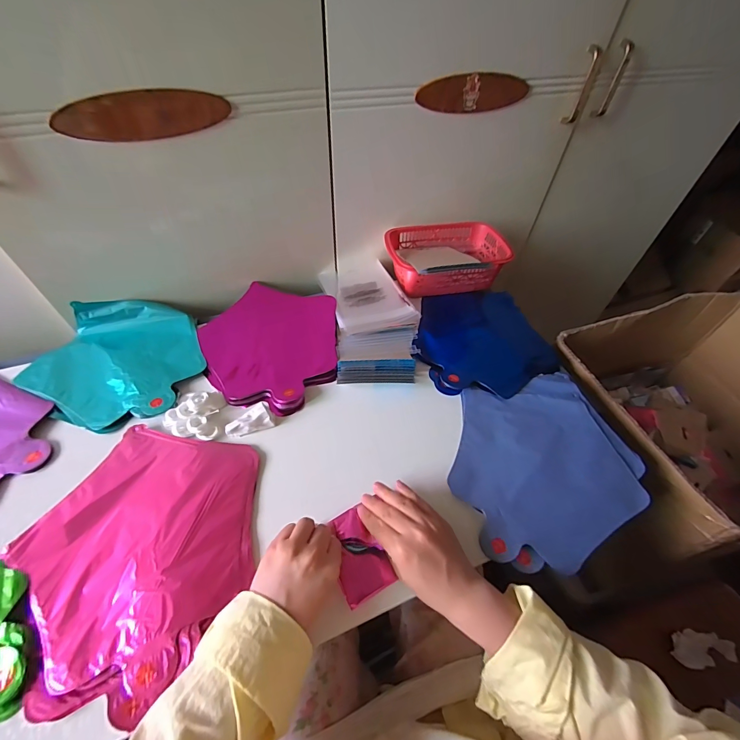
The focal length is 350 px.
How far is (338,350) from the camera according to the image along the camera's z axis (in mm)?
549

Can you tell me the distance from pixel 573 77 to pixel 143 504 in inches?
35.42

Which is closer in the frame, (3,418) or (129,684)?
(129,684)

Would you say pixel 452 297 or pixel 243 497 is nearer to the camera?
pixel 243 497

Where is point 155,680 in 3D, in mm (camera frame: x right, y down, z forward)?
(-187, 270, 308)

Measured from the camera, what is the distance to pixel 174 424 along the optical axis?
18.36 inches

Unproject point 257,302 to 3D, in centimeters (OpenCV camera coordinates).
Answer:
(-19.6, -11.7, 61.6)

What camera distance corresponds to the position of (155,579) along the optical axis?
0.35 m

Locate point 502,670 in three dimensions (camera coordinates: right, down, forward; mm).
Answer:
(119, 269, 318)

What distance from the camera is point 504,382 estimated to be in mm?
533

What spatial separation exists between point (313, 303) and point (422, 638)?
52.3cm

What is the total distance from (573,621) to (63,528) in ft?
2.94

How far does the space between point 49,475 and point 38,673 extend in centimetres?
20.9

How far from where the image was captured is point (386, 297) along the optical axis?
631 mm

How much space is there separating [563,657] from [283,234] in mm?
721

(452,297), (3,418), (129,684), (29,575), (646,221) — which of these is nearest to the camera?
(129,684)

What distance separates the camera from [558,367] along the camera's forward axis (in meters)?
0.59

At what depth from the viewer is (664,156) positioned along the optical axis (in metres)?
0.93

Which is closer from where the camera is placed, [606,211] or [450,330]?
[450,330]

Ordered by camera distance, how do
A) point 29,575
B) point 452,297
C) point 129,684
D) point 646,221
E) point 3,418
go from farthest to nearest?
point 646,221 > point 452,297 > point 3,418 > point 29,575 > point 129,684

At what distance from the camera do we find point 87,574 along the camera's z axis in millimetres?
359

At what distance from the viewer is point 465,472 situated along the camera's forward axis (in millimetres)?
437

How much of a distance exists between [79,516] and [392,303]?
0.51m
